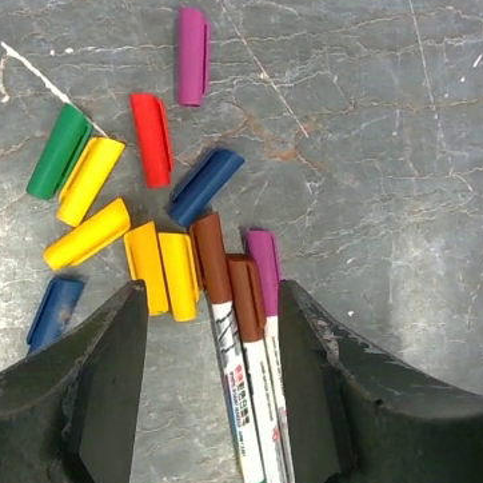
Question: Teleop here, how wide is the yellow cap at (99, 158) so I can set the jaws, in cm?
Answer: 1.4 cm

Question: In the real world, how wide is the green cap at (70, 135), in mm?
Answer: 14 mm

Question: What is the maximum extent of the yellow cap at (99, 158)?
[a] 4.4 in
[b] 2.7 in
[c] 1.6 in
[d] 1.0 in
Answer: c

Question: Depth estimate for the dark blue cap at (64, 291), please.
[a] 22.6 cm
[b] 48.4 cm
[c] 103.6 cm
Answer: a

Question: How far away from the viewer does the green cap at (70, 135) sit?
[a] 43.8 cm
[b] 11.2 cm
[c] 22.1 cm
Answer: c

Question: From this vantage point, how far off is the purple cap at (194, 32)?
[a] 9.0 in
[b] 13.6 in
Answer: a

